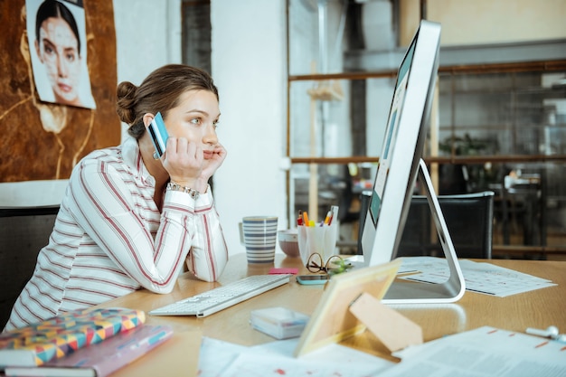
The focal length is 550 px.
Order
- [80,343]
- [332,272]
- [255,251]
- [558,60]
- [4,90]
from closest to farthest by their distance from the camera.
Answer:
[80,343] < [332,272] < [255,251] < [4,90] < [558,60]

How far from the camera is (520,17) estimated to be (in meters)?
2.69

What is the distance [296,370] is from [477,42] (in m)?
2.49

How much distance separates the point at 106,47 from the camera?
2.62 meters

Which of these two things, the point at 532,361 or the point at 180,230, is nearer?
the point at 532,361

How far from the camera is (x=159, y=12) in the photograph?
3102 mm

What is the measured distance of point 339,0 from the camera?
2953 mm

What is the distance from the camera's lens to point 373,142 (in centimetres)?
288

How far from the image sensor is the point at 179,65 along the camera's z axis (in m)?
1.52

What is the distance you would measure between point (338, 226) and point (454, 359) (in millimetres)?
2251

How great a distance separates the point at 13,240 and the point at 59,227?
0.64 ft

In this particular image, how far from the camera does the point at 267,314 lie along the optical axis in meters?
0.82

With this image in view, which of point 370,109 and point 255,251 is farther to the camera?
point 370,109

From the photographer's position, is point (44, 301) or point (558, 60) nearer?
point (44, 301)

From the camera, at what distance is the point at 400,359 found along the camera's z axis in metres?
0.69

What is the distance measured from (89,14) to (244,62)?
85 centimetres

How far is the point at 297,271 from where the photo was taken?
4.39ft

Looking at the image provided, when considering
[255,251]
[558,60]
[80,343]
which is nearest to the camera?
[80,343]

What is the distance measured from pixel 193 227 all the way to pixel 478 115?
1872mm

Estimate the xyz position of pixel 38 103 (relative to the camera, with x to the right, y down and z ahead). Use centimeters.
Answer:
(-96, -33, 215)

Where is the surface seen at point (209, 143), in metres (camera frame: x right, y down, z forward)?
(-0.20, -0.12, 1.51)

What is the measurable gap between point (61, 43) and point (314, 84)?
4.28 ft

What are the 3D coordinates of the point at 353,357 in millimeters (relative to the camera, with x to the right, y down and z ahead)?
(89, 215, 698)
